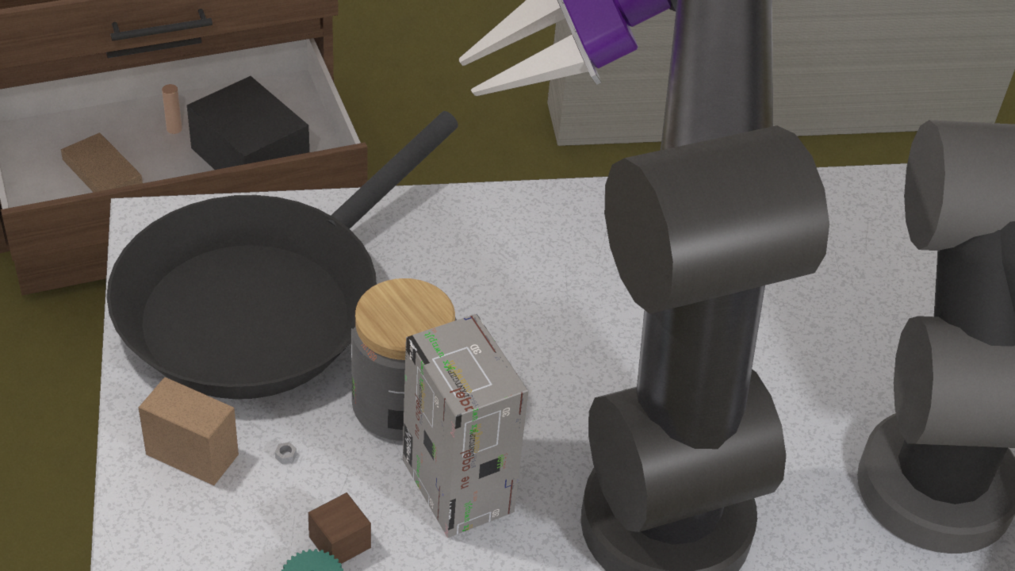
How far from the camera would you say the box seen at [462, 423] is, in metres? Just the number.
1.18
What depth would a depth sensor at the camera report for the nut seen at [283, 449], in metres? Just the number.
1.33
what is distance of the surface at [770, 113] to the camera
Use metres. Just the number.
1.18
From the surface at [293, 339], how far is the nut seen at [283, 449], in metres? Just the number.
0.13
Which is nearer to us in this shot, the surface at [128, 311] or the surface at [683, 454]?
surface at [683, 454]
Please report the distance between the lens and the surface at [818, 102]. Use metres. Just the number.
2.96
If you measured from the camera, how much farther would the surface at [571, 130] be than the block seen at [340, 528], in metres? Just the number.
1.68
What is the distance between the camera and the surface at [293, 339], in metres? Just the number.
1.42
